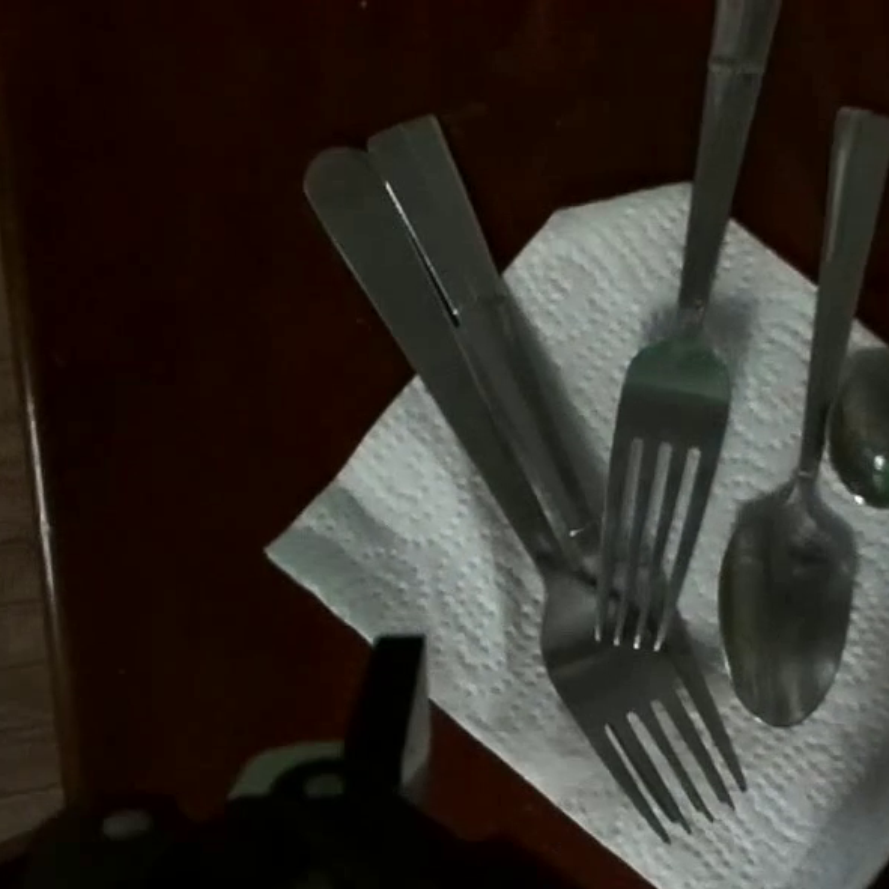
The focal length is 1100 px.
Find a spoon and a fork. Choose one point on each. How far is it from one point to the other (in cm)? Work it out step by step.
Spoon: pixel (790, 566), depth ≈ 27.0 cm
Fork: pixel (615, 686), depth ≈ 26.8 cm
Offset across the image ≈ 5.2 cm
Depth offset = 27.0 − 26.8 = 0.2 cm
Straight-line distance = √(offset across the image² + depth offset²) = √(5.2² + 0.2²) = 5.2 cm
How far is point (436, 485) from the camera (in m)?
0.273
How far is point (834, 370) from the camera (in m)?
0.277
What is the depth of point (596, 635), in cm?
26.8
